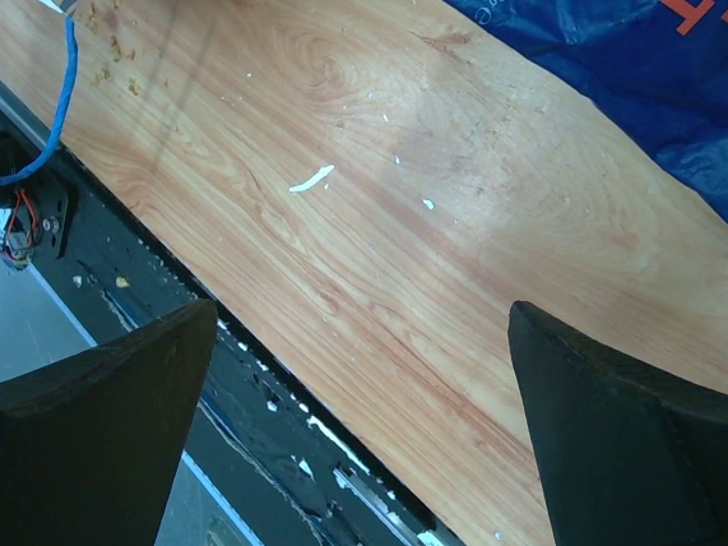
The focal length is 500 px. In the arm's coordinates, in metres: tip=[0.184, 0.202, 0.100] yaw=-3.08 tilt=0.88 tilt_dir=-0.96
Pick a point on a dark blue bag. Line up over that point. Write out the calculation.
Dark blue bag: at (672, 35)
Going straight down, the gripper lands at: (473, 267)
Offset right in the picture ≈ 0.074 m
Offset up in the picture ≈ 0.081 m
Picture right, in the arm's axes = (cos(yaw), sin(yaw)) = (cos(-3.08), sin(-3.08)) = (-0.998, -0.062)
Picture up, in the arm's axes = (-sin(yaw), cos(yaw)) = (0.062, -0.998)
Move = offset right × picture right + offset up × picture up = 0.074 × (-0.998, -0.062) + 0.081 × (0.062, -0.998) = (-0.069, -0.085) m
Target = tip + move = (0.184, 0.202) + (-0.069, -0.085) = (0.115, 0.117) m
Distance to move = √((-0.069)² + (-0.085)²) = 0.109 m
Lined up to begin with (within 0.02 m)? 0.109 ≥ 0.02, so no
